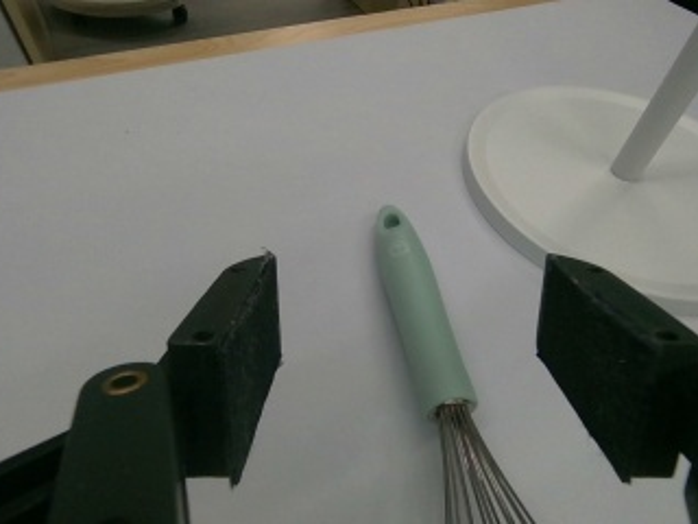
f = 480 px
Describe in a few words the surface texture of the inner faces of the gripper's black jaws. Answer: Rough and grainy
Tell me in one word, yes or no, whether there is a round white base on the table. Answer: Yes
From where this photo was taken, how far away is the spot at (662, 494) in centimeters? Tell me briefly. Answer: The estimated depth of the spot at (662, 494) from the camera is 18.5 cm.
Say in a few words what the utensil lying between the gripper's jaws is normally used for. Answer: Beating or mixing food
